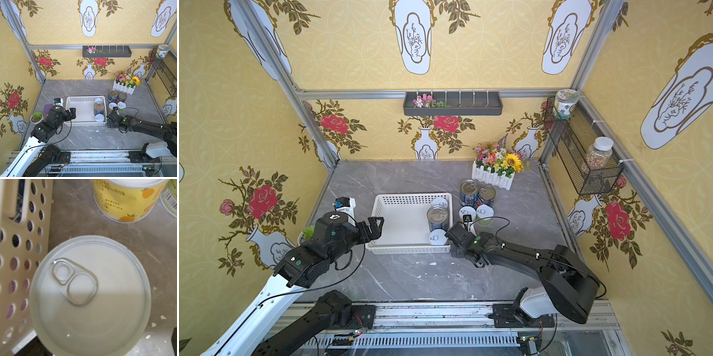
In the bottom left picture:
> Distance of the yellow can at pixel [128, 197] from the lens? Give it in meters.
around 0.095 meters
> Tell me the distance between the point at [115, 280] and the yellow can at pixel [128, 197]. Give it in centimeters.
around 6.4 centimeters
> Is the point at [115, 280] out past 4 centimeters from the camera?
yes
